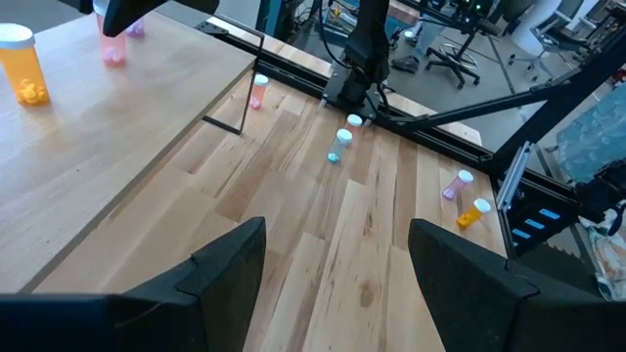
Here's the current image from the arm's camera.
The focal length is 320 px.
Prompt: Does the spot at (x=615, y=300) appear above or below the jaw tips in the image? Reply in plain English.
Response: In the image, the spot at (x=615, y=300) is below the jaw tips.

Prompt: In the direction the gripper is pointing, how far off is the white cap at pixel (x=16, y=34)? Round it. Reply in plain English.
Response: 17 cm along the approach axis.

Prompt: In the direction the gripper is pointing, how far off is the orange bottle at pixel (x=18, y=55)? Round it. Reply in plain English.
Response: 17 cm along the approach axis.

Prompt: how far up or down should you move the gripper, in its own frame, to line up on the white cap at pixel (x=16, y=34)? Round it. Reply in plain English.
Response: Go 8 cm up.

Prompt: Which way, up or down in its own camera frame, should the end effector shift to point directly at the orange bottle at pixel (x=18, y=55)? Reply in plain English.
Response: Go up.

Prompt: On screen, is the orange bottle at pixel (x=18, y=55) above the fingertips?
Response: Yes.

